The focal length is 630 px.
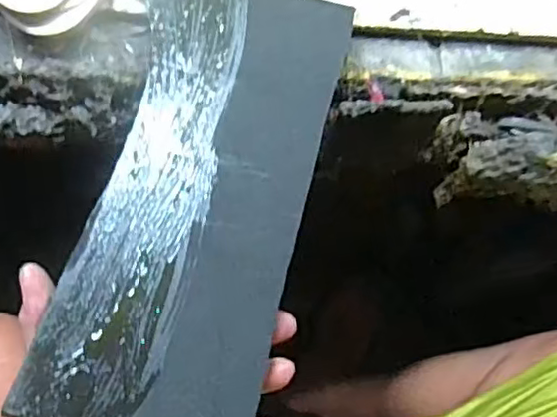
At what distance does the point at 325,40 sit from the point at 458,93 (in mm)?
108

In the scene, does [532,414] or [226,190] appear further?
[532,414]

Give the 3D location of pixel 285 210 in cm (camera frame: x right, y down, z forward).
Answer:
(0.2, 0.1, 37.9)

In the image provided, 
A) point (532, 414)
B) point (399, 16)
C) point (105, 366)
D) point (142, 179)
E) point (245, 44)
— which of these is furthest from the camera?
point (532, 414)

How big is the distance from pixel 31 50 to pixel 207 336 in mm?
232

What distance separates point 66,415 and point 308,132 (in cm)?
21.8

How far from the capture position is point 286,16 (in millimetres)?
420

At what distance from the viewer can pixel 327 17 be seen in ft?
1.393

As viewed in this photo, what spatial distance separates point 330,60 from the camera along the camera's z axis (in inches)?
16.44

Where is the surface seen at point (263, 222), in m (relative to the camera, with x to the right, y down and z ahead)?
(-0.011, 0.008, 0.375)

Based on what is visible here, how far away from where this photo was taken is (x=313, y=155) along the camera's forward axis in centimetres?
39.4

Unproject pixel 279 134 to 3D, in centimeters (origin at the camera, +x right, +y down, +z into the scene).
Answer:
(-0.2, -4.5, 39.5)

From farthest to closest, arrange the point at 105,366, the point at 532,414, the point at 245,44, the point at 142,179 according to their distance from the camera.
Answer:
the point at 532,414
the point at 245,44
the point at 142,179
the point at 105,366

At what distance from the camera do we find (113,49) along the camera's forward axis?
42.8cm

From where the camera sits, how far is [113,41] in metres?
0.430

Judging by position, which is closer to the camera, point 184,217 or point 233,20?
point 184,217

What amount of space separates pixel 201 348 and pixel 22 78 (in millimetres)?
223

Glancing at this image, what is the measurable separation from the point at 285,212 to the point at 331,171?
26.82 inches

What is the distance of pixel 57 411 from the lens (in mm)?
317

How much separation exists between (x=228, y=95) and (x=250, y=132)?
28mm

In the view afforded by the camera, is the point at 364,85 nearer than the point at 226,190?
No

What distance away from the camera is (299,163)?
39.1 centimetres

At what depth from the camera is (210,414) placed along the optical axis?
33.5 centimetres
